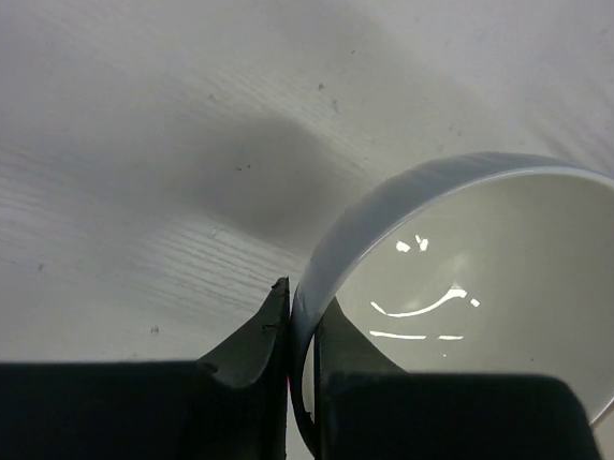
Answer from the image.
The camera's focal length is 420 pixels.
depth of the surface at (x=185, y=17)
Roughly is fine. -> around 19 centimetres
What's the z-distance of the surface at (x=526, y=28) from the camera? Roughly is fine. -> around 25 centimetres
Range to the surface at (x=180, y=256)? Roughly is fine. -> around 22 centimetres
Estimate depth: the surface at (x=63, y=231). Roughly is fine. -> around 20 centimetres
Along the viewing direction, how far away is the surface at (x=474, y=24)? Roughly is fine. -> around 24 centimetres
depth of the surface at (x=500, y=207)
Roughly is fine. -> around 16 centimetres
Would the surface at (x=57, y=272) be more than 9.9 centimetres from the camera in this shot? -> yes
